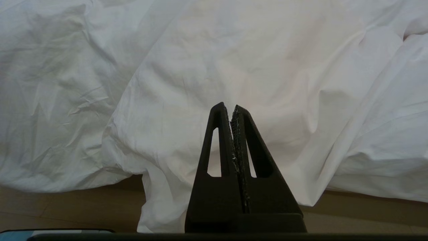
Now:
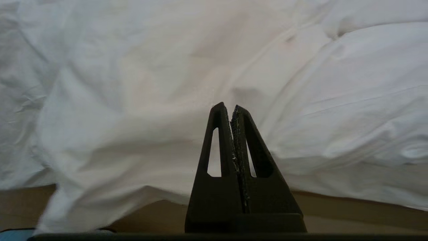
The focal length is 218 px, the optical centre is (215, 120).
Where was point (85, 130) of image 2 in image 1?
[191, 132]
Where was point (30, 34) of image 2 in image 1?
[98, 36]
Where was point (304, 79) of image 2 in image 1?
[388, 81]
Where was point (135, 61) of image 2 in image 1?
[233, 63]
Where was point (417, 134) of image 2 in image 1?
out of view
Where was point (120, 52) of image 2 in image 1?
[216, 54]
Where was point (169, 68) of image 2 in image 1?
[266, 71]
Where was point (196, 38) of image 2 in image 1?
[288, 41]
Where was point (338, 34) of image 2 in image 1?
[403, 37]
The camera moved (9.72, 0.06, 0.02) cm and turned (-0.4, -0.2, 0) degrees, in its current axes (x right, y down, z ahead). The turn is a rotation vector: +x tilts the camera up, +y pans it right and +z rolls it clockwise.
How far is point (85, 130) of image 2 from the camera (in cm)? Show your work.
Same point in image 1: (191, 132)
Lens distortion: small
With the camera's turn undone = (191, 132) rotated by (0.4, 0.2, 0) degrees = (192, 130)
Disparity in x = 192 - 85 = 107 px
Pixels from centre = 192 - 215 = -23 px
Depth = (focal length × move right - pixels from centre × move ahead) / disparity = (218 × 9.72 - (-23) × 0.02) / 107 = (2118.96 - (-0.46)) / 107 = 2119.42 / 107 = 19.8 cm
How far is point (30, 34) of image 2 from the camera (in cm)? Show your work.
Same point in image 1: (98, 36)
Lens distortion: small
With the camera's turn undone = (98, 36) rotated by (0.4, 0.2, 0) degrees = (99, 34)
Disparity in x = 99 - 30 = 69 px
Pixels from centre = 99 - 215 = -116 px
Depth = (focal length × move right - pixels from centre × move ahead) / disparity = (218 × 9.72 - (-116) × 0.02) / 69 = (2118.96 - (-2.32)) / 69 = 2121.28 / 69 = 30.7 cm
